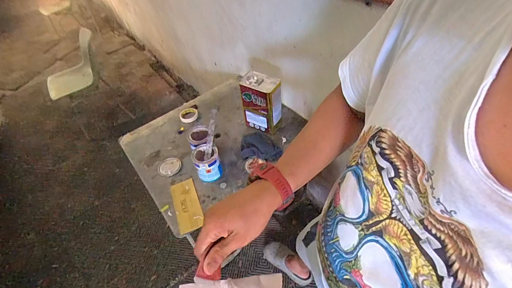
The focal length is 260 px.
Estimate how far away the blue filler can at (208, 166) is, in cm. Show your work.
Edge pixels: (202, 145), (213, 181)
Actual span ~ 15.7 cm
Apparent span = sqrt((213 - 202)**2 + (181 - 145)**2) = 38 px
Depth = focal length * actual span / apparent span = 260 * 15.7 / 38 = 107.4 cm
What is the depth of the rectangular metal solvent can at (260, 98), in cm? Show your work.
Edge pixels: (259, 72), (262, 131)
Actual span ~ 27.2 cm
Apparent span = sqrt((262 - 259)**2 + (131 - 72)**2) = 59 px
Depth = focal length * actual span / apparent span = 260 * 27.2 / 59 = 119.9 cm
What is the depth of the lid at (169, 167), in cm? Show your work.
Edge pixels: (158, 167), (181, 167)
Actual span ~ 10.5 cm
Apparent span = 181 - 158 = 23 px
Depth = focal length * actual span / apparent span = 260 * 10.5 / 23 = 118.7 cm
